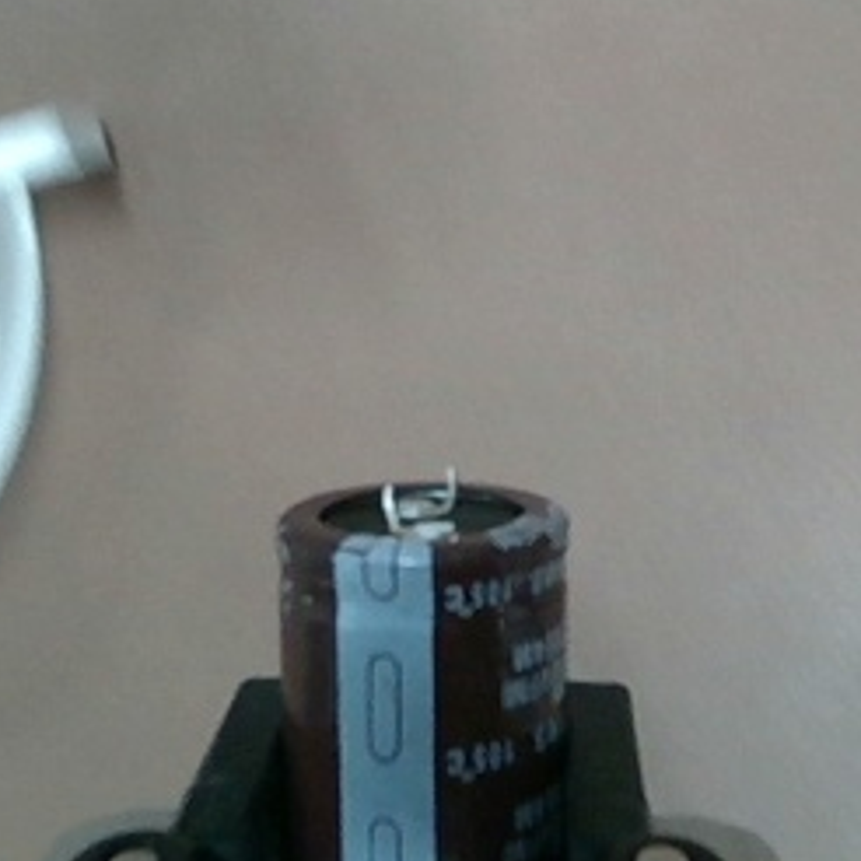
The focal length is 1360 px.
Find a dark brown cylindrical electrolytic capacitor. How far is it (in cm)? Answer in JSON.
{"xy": [425, 740], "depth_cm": 12.9}
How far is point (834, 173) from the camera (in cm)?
26.8
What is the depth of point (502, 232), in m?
0.268
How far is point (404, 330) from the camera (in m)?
0.271
